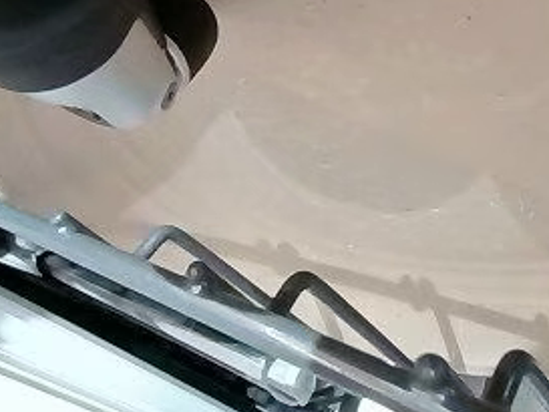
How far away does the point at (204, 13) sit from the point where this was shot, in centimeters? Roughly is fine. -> 13 cm
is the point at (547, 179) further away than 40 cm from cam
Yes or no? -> No
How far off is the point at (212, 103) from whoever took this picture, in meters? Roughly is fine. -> 0.17 m
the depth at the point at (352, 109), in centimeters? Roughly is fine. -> 17 cm
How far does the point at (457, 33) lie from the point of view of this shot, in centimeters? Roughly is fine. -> 14 cm
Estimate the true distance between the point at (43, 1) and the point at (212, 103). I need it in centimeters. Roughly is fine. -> 10 cm
